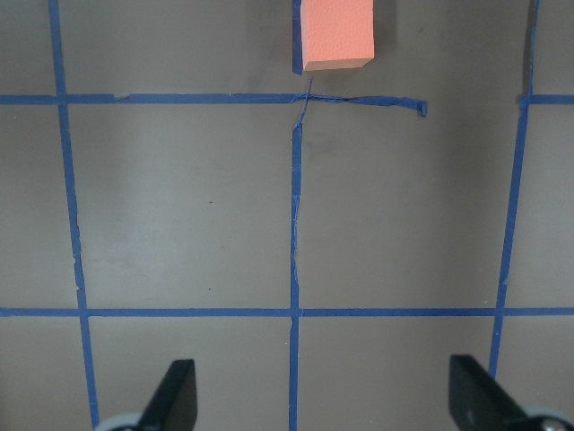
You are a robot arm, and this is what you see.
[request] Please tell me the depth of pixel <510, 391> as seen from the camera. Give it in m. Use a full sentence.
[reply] The distance from the camera to pixel <510, 391> is 0.510 m.
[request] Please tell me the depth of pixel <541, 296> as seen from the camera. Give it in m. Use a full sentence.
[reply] The distance from the camera to pixel <541, 296> is 0.482 m.
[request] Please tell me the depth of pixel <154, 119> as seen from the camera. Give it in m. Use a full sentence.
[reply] The distance from the camera to pixel <154, 119> is 0.437 m.
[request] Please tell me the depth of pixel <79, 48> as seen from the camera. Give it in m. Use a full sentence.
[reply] The distance from the camera to pixel <79, 48> is 0.421 m.
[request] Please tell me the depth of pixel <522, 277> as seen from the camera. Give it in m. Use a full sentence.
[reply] The distance from the camera to pixel <522, 277> is 0.477 m.
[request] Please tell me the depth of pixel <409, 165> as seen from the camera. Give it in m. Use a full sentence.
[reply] The distance from the camera to pixel <409, 165> is 0.449 m.
